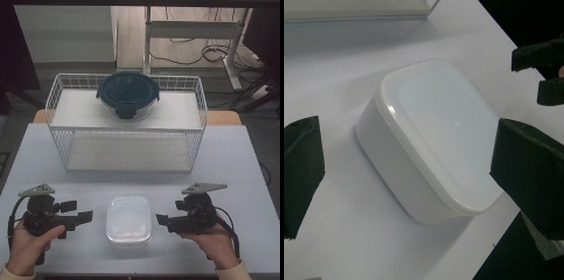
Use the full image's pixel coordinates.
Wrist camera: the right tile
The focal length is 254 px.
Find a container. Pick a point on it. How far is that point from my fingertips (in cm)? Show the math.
Where the fingertips would meet: pixel (402, 129), depth ≈ 10.8 cm
Container: pixel (436, 134), depth ≈ 18.4 cm
Ahead = object depth - fingertip depth = 18.4 - 10.8 = 7.6 cm
Right of the fingertips ≈ 2.8 cm
Down from the fingertips ≈ 0.1 cm
Distance = √(ahead² + right² + down²) = √(7.6² + 2.8² + 0.1²) = 8.1 cm
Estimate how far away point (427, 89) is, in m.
0.203
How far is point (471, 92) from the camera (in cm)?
23.1
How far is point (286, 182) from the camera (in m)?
0.076
